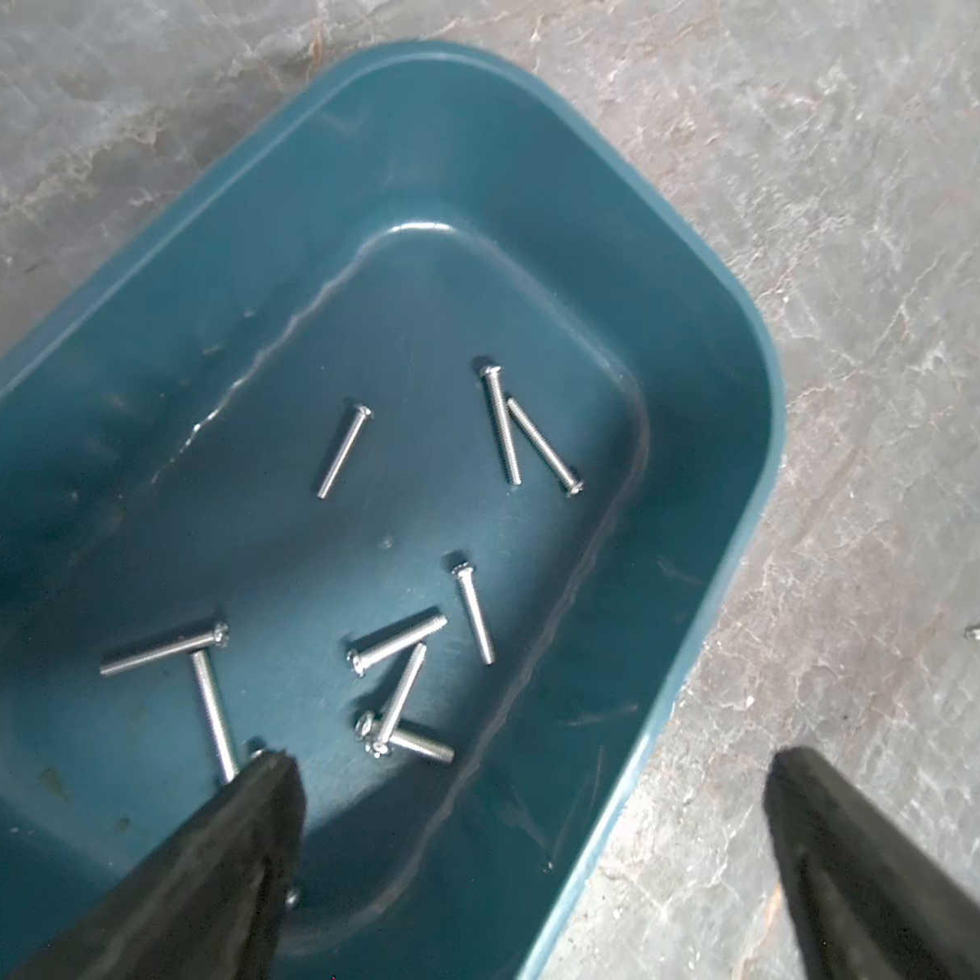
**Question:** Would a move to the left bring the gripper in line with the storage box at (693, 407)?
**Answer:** No

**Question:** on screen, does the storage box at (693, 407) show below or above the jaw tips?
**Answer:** Above

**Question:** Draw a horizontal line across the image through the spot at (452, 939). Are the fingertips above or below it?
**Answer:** Above

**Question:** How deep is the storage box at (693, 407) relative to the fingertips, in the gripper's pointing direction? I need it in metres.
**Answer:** 0.131

